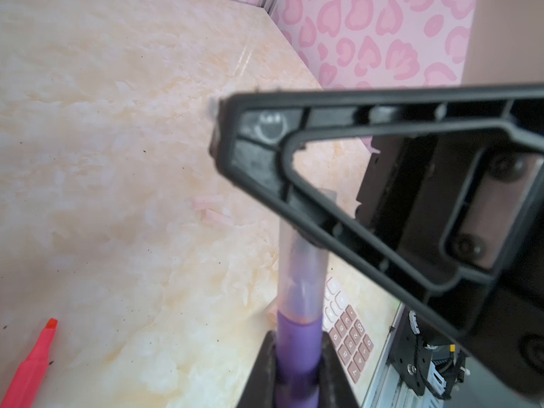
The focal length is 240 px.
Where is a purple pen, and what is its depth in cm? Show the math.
Pixel: (293, 395)
Edge pixels: (277, 320), (321, 321)
Apparent size = √((321 - 277)² + (321 - 320)²) = 44 px
Physical size ≈ 1.3 cm
Depth = focal length · physical size / apparent size = 240 · 1.3 / 44 = 7.1 cm
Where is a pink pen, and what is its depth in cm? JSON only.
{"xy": [20, 396], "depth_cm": 15.3}
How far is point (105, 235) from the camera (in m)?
0.226
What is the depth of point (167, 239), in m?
0.254
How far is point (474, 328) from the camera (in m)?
0.065
